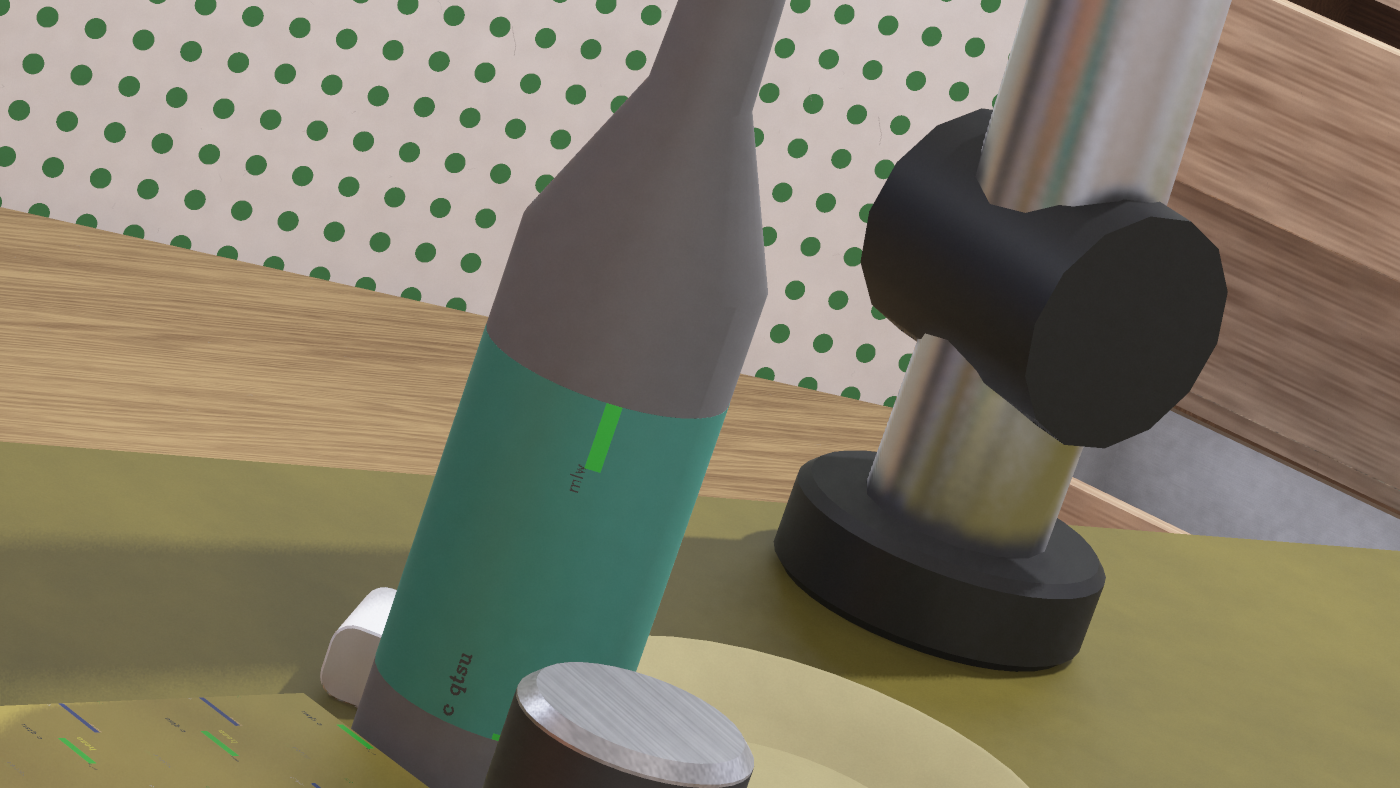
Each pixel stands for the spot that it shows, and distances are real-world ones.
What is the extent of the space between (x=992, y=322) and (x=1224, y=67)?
1202 millimetres

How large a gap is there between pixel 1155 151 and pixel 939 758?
0.25 meters

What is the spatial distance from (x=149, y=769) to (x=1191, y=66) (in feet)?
1.74

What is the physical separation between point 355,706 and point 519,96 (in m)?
2.60

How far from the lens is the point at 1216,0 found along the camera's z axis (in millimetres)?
1926

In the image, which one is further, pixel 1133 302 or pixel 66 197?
pixel 66 197

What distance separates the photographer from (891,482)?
6.524 ft

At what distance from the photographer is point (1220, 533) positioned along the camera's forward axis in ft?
10.95

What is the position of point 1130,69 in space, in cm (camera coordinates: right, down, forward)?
(14.9, -11.2, 192.3)

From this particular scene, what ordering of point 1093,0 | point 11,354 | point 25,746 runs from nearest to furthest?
1. point 25,746
2. point 1093,0
3. point 11,354

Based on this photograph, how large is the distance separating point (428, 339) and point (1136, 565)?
2169 mm

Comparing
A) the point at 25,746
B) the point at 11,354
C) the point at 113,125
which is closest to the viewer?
the point at 25,746

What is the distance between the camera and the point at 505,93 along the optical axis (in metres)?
4.32

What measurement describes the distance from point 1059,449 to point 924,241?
8.9 centimetres

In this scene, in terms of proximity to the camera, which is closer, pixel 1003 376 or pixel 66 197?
pixel 1003 376

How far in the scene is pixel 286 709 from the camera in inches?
65.02

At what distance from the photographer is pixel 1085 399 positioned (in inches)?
76.86

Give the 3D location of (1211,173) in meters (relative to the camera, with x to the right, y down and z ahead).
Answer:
(0.288, -0.124, 3.127)

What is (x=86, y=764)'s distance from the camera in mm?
1564

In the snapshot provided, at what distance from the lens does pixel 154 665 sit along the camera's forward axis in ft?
5.65

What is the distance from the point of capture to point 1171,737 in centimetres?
197.1

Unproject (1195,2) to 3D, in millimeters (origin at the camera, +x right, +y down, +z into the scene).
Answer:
(171, -135, 1920)

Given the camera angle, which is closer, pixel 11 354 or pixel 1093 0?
pixel 1093 0
